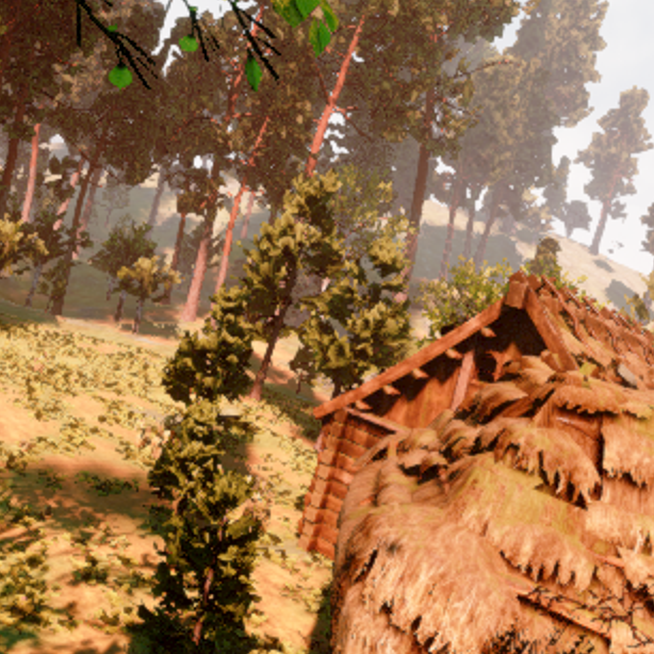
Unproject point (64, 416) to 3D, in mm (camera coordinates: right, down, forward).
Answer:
(-9146, 2969, 23407)

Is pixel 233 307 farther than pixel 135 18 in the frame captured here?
No

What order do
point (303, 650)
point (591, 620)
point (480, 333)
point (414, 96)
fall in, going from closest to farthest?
point (591, 620) → point (303, 650) → point (480, 333) → point (414, 96)

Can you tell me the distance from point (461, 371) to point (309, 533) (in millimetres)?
5753

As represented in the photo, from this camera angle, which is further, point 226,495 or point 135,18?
point 135,18

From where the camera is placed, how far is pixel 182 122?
55224 mm

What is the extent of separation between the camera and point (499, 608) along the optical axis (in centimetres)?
725

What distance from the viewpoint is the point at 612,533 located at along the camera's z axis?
8.06 m

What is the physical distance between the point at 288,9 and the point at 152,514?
1734cm

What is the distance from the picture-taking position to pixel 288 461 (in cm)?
2671

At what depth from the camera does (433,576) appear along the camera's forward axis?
7368 mm

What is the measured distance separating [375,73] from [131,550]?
167 feet

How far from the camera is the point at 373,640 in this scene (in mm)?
7371

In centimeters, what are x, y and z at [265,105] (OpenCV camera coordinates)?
(-522, -1839, 5380)

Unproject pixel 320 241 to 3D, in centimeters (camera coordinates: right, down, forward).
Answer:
(-44, -419, 3210)

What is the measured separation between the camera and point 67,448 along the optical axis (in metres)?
21.2

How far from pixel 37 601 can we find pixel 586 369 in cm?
1043

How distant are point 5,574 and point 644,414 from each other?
11.5 metres

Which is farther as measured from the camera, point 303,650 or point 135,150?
point 135,150

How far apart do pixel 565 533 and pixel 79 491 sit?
14095 mm

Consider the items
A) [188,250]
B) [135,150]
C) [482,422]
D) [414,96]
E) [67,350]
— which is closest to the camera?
[482,422]

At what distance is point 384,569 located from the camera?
24.9 feet

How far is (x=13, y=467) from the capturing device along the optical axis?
60.2ft
